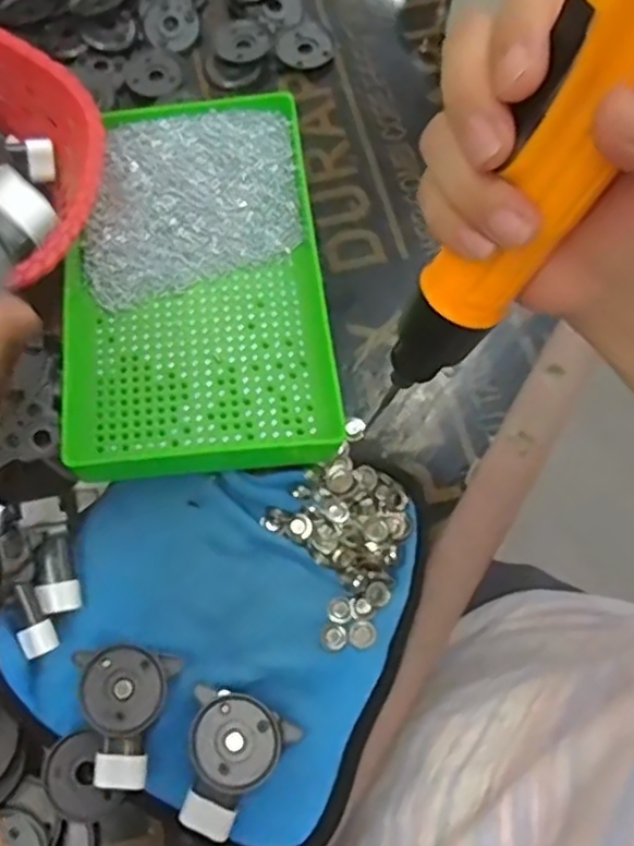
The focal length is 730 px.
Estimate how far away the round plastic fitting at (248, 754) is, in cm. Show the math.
Opposite edges: (266, 706), (183, 826)
Physical span ≈ 7.2 cm
Apparent span = √((266 − 183)² + (826 − 706)²) = 146 px
Depth = focal length × physical span / apparent span = 730 × 7.2 / 146 = 36.0 cm
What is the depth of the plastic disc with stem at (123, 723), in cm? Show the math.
Opposite edges: (128, 645), (128, 791)
Physical span ≈ 7.3 cm
Apparent span = 791 − 645 = 146 px
Depth = focal length × physical span / apparent span = 730 × 7.3 / 146 = 36.5 cm
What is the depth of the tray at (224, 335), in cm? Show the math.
Opposite edges: (202, 102), (202, 471)
Physical span ≈ 22.1 cm
Apparent span = 471 − 102 = 369 px
Depth = focal length × physical span / apparent span = 730 × 22.1 / 369 = 43.7 cm
